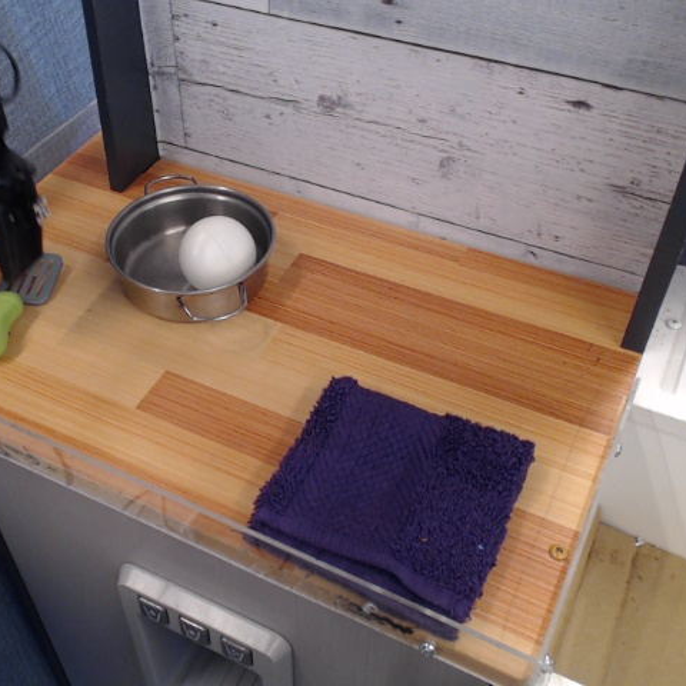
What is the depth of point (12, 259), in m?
0.434
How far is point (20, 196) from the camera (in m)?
0.422
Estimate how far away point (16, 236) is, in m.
0.426
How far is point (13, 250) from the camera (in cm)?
43.1
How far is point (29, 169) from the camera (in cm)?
40.7
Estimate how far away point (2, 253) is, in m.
0.434
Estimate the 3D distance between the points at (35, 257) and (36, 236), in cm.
1.4
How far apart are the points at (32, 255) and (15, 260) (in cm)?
2.1
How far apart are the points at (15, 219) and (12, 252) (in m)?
0.018
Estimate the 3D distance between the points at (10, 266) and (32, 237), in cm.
2.2
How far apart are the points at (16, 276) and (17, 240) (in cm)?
1.8
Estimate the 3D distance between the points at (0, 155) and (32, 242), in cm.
5.2
